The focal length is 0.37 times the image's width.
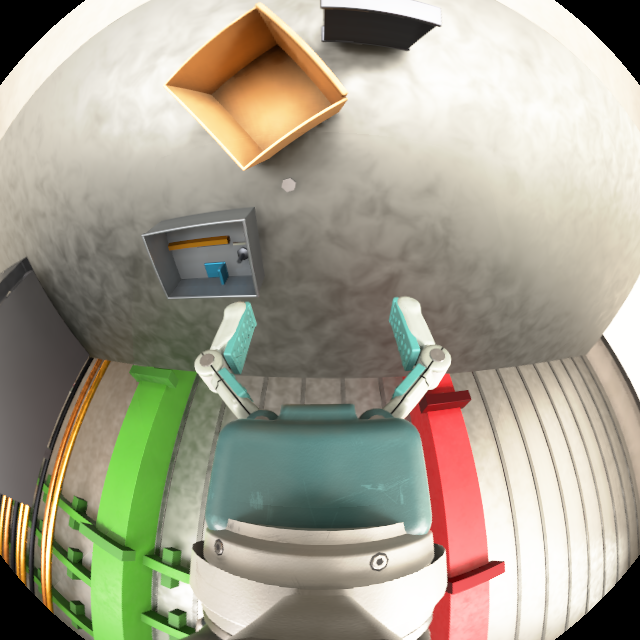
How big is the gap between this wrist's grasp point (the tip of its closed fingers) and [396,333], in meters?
0.04

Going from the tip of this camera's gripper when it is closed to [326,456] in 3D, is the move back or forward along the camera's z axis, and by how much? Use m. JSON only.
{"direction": "back", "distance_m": 0.070}

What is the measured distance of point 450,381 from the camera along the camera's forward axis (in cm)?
116.6

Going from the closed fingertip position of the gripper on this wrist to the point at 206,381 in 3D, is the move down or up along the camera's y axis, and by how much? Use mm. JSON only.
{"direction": "down", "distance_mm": 31}

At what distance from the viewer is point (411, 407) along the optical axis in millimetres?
75

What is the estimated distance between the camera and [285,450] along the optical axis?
52 millimetres

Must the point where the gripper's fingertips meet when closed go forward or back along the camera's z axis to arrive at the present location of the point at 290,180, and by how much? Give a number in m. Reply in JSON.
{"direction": "forward", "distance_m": 0.177}

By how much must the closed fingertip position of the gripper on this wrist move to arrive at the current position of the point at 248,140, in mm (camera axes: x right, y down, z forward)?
(-92, -224, 116)

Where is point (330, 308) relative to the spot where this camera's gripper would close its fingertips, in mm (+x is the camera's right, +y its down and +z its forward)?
(20, -17, 352)

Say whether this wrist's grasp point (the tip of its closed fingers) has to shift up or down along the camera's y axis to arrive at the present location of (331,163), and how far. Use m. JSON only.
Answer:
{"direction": "up", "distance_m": 0.213}

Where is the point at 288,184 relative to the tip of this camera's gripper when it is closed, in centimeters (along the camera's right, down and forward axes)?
(-4.6, -18.8, 18.2)

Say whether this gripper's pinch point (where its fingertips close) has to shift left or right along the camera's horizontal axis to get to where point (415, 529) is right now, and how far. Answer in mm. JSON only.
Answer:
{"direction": "right", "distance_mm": 20}

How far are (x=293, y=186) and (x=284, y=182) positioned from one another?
0.01 metres

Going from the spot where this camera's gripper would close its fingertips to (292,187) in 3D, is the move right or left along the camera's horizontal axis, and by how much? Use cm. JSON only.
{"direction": "left", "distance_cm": 4.0}

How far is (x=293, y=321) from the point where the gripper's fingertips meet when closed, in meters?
0.38

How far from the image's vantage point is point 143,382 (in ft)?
3.67

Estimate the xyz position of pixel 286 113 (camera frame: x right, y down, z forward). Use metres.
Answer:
(-0.044, -0.272, 0.230)

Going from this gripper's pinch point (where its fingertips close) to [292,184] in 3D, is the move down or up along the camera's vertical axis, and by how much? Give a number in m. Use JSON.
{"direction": "up", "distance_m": 0.188}

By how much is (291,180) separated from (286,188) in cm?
1.4

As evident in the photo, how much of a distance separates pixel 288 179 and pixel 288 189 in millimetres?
15
